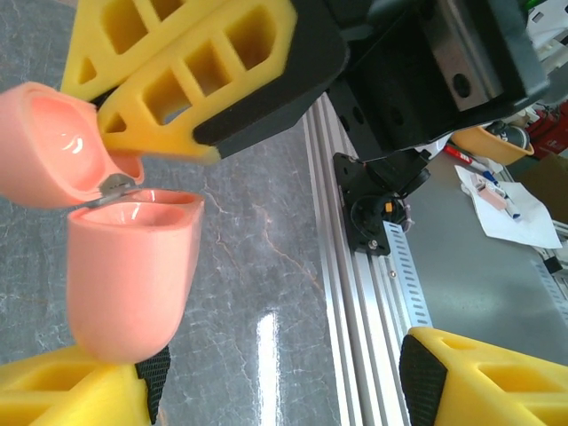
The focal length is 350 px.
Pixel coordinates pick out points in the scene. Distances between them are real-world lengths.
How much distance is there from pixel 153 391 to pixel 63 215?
34.0cm

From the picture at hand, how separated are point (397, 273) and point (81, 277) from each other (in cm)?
51.1

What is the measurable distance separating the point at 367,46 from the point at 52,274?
0.34 metres

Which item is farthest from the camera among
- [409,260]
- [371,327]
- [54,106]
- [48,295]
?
[409,260]

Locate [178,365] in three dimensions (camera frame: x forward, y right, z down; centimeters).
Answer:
(32.0, -9.3, 14.0)

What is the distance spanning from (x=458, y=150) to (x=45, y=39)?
2.791 feet

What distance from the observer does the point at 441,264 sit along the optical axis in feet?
1.89

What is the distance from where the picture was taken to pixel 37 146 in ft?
0.17

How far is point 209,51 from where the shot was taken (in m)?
0.08

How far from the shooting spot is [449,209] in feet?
2.25

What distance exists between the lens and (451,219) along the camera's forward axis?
2.198 feet

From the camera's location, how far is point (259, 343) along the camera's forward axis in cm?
36.6

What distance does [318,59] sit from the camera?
72 millimetres

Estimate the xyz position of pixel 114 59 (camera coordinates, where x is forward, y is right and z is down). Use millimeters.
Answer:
(81, -38, -36)

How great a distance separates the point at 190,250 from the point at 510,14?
0.272 feet

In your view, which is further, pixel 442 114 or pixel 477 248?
pixel 477 248

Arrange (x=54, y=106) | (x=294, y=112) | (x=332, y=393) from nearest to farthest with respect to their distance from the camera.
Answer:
1. (x=54, y=106)
2. (x=294, y=112)
3. (x=332, y=393)

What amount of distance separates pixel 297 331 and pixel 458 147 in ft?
2.24

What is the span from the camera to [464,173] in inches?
31.41

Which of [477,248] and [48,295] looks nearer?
[48,295]

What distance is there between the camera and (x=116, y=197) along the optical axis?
0.278 ft

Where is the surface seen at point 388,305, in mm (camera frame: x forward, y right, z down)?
(473, 147, 125)

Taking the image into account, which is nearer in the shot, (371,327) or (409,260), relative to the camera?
(371,327)
